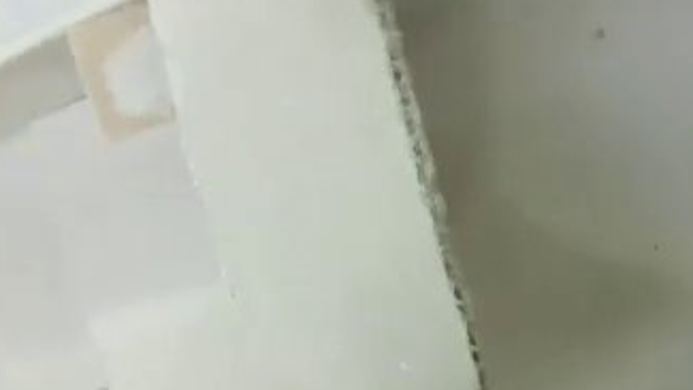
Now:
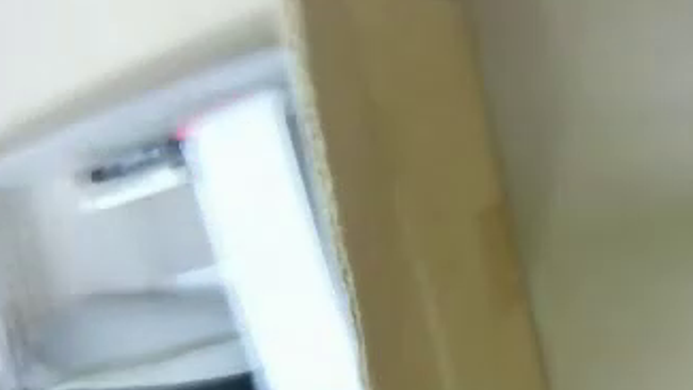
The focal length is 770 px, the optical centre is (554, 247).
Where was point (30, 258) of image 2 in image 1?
out of view
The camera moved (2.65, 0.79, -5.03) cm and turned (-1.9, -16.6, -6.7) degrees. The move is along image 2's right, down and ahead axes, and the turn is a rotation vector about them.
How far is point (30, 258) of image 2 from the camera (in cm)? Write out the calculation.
Match in image 1: out of view, so can't triangulate
Depth ≈ 44.3 cm
